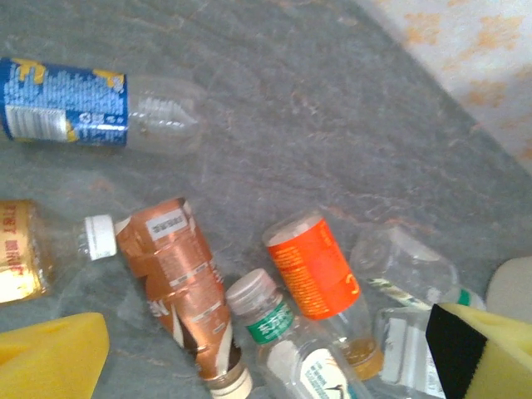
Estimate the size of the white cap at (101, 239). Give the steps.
Actual span: about 2.9 cm
Edges: (97, 215), (104, 257)
Apparent span = sqrt((104 - 97)^2 + (257 - 215)^2) = 43 px
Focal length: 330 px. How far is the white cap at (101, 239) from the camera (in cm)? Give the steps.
Distance = focal length * actual span / apparent span = 330 * 2.9 / 43 = 22.3 cm
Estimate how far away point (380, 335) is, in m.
0.334
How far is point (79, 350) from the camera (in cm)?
8.3
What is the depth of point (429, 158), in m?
0.462
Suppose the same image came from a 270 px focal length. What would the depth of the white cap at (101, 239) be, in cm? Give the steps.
Distance = focal length * actual span / apparent span = 270 * 2.9 / 43 = 18.2 cm
